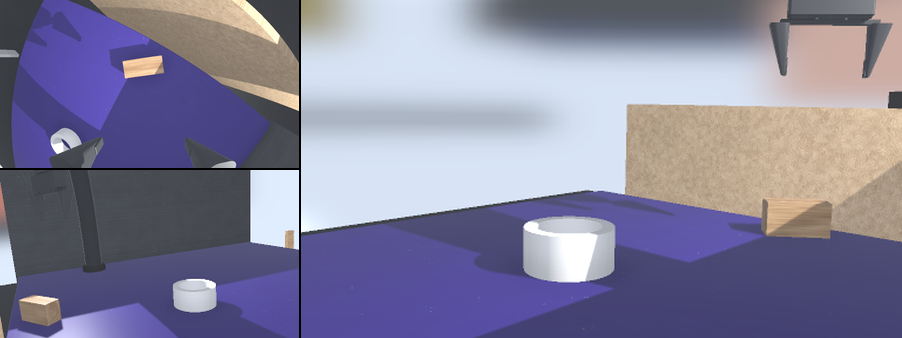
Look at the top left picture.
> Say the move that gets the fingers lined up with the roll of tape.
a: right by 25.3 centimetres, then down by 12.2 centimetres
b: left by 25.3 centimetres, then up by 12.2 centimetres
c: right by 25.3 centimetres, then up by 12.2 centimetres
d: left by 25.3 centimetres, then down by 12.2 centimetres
d
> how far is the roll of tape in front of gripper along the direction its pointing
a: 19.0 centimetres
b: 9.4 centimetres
a
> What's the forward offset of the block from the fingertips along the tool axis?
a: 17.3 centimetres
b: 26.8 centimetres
a
